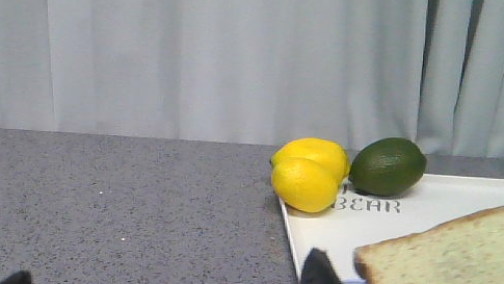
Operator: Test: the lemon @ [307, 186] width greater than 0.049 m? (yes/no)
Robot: Yes
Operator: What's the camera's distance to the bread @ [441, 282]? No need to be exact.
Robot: The depth is 23 cm.
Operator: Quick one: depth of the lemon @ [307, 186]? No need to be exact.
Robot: It's roughly 54 cm from the lens.
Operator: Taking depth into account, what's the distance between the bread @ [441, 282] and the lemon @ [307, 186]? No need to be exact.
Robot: Roughly 32 cm in a straight line.
